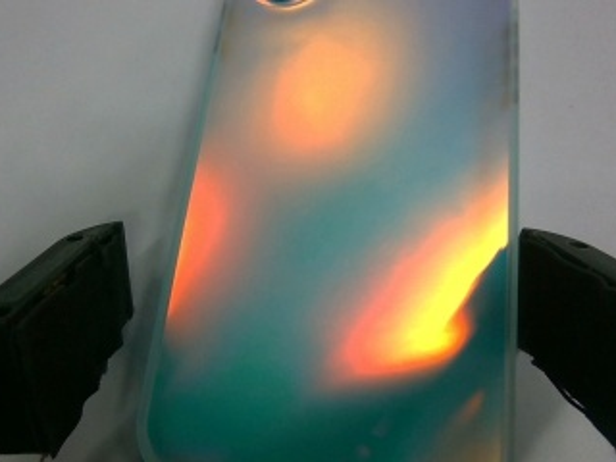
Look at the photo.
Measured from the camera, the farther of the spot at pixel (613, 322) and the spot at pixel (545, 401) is the spot at pixel (545, 401).
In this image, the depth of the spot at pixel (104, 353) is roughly 7.4 centimetres.
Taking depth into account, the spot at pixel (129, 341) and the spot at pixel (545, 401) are 9.1 centimetres apart.
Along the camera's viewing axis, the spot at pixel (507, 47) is 11.4 centimetres out.
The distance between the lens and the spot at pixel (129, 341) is 8.4 centimetres.
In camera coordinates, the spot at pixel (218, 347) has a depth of 8.7 centimetres.
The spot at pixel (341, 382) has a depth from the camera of 8.0 centimetres.
